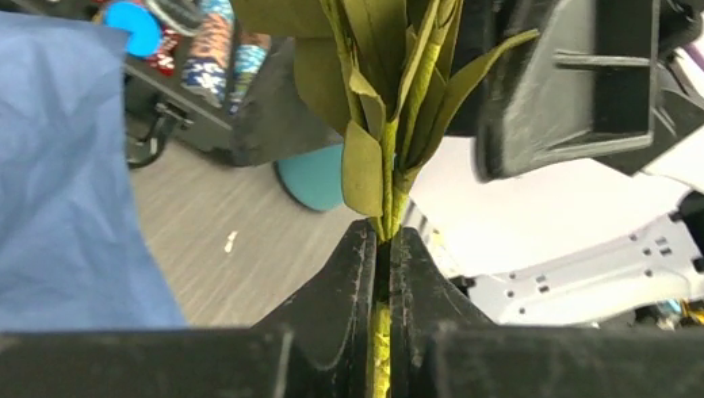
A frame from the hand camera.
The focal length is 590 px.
Seen from the camera, the spot at (244, 58) lies at a depth of 59.9cm.
Along the viewing axis, the spot at (639, 123) lies beyond the spot at (337, 335) by 8.0cm.
From the camera's viewpoint, the closer of the spot at (148, 39) and the spot at (310, 264) is the spot at (148, 39).
From where the picture was taken, the spot at (322, 233) is about 67.4cm away.
The spot at (647, 113) has a depth from the camera of 15.8cm.
